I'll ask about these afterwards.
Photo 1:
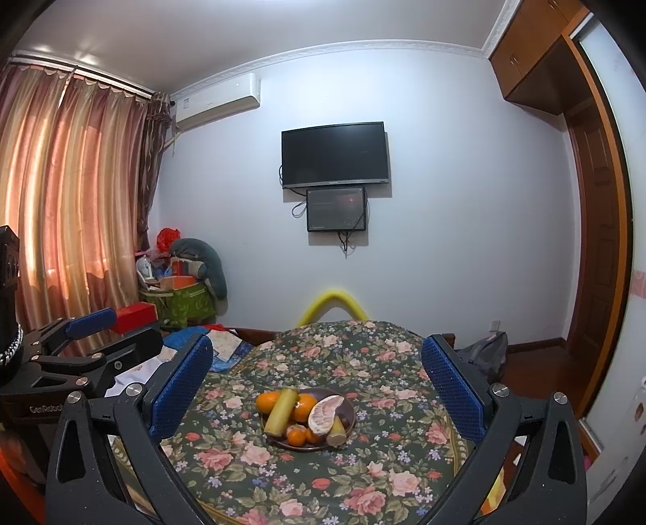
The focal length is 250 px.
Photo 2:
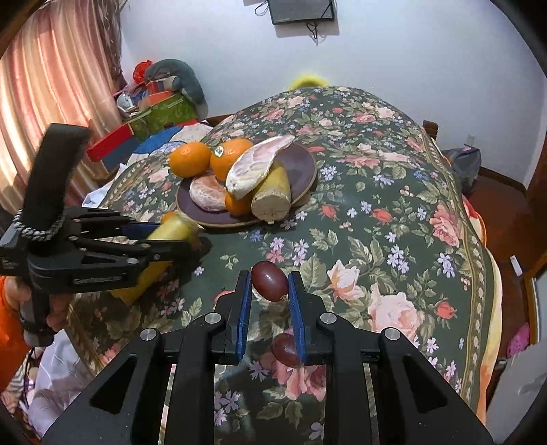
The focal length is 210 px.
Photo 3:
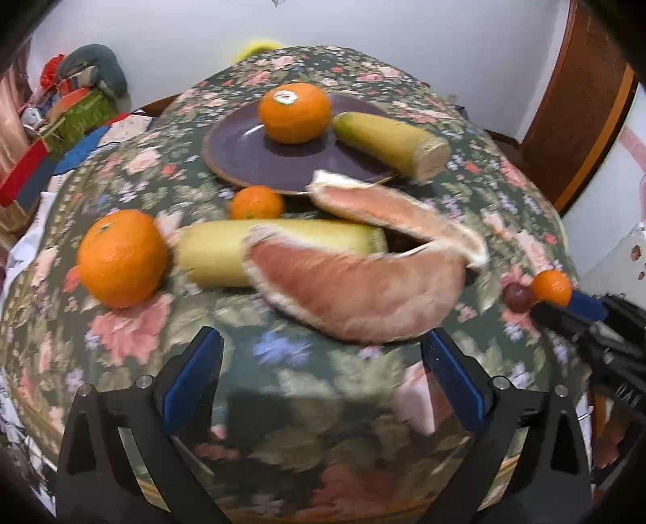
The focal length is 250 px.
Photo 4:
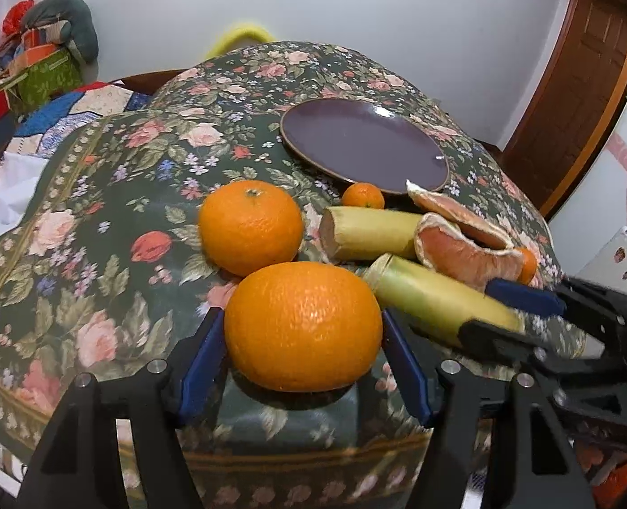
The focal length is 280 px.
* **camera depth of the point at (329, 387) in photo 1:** 0.6 m
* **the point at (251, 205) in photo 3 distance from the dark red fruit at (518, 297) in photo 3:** 0.2 m
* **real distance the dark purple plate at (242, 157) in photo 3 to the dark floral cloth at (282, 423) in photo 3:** 0.2 m
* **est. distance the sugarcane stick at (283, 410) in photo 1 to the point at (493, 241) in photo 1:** 1.7 m
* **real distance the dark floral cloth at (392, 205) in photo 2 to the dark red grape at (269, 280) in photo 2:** 0.2 m
